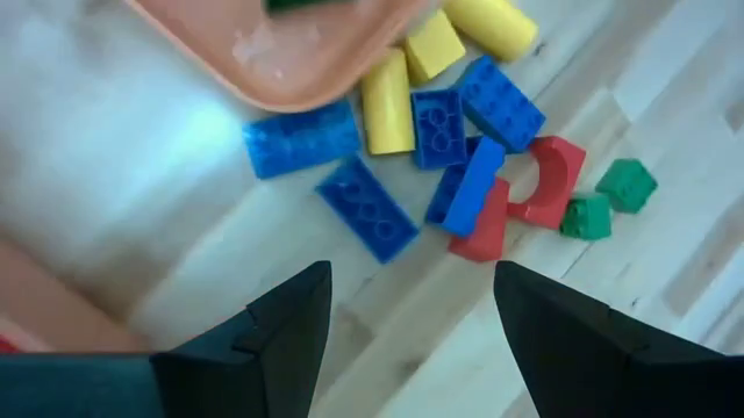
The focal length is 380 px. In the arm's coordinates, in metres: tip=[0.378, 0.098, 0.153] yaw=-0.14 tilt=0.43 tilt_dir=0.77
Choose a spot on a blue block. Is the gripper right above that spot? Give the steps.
Blue block: at (352, 192)
Where the gripper would land: (332, 238)
Gap right in the picture ~ 0.010 m
Gap up in the picture ~ 0.030 m
Picture right, in the arm's axes = (cos(yaw), sin(yaw)) = (cos(-0.14), sin(-0.14)) = (0.990, -0.140)
Picture up, in the arm's axes = (-sin(yaw), cos(yaw)) = (0.140, 0.990)
Move = gap right * picture right + gap up * picture up = 0.010 * (0.990, -0.140) + 0.030 * (0.140, 0.990) = (0.014, 0.028) m
New position = tip + move = (0.378, 0.098) + (0.014, 0.028) = (0.392, 0.126) m
Distance to move = sqrt(0.014**2 + 0.028**2) = 0.031 m
Lined up (within 0.02 m)? 0.031 >= 0.02, so no
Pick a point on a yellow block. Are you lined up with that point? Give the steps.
Yellow block: at (386, 87)
Where the gripper would land: (332, 238)
Gap right in the picture ~ 0.027 m
Gap up in the picture ~ 0.091 m
Picture right, in the arm's axes = (cos(yaw), sin(yaw)) = (cos(-0.14), sin(-0.14)) = (0.990, -0.140)
Picture up, in the arm's axes = (-sin(yaw), cos(yaw)) = (0.140, 0.990)
Move = gap right * picture right + gap up * picture up = 0.027 * (0.990, -0.140) + 0.091 * (0.140, 0.990) = (0.039, 0.086) m
New position = tip + move = (0.378, 0.098) + (0.039, 0.086) = (0.417, 0.184) m
Distance to move = sqrt(0.039**2 + 0.086**2) = 0.094 m
Lined up (within 0.02 m)? 0.094 >= 0.02, so no
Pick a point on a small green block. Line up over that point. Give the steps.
Small green block: at (629, 185)
Where the gripper would land: (332, 238)
Gap right in the picture ~ 0.227 m
Gap up in the picture ~ 0.037 m
Picture right, in the arm's axes = (cos(yaw), sin(yaw)) = (cos(-0.14), sin(-0.14)) = (0.990, -0.140)
Picture up, in the arm's axes = (-sin(yaw), cos(yaw)) = (0.140, 0.990)
Move = gap right * picture right + gap up * picture up = 0.227 * (0.990, -0.140) + 0.037 * (0.140, 0.990) = (0.230, 0.005) m
New position = tip + move = (0.378, 0.098) + (0.230, 0.005) = (0.608, 0.103) m
Distance to move = sqrt(0.230**2 + 0.005**2) = 0.230 m
Already lined up (within 0.02 m)? 0.230 >= 0.02, so no
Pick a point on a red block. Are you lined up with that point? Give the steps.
Red block: at (559, 156)
Where the gripper would land: (332, 238)
Gap right in the picture ~ 0.153 m
Gap up in the picture ~ 0.055 m
Picture right, in the arm's axes = (cos(yaw), sin(yaw)) = (cos(-0.14), sin(-0.14)) = (0.990, -0.140)
Picture up, in the arm's axes = (-sin(yaw), cos(yaw)) = (0.140, 0.990)
Move = gap right * picture right + gap up * picture up = 0.153 * (0.990, -0.140) + 0.055 * (0.140, 0.990) = (0.159, 0.033) m
New position = tip + move = (0.378, 0.098) + (0.159, 0.033) = (0.537, 0.131) m
Distance to move = sqrt(0.159**2 + 0.033**2) = 0.162 m
Lined up (within 0.02 m)? 0.162 >= 0.02, so no
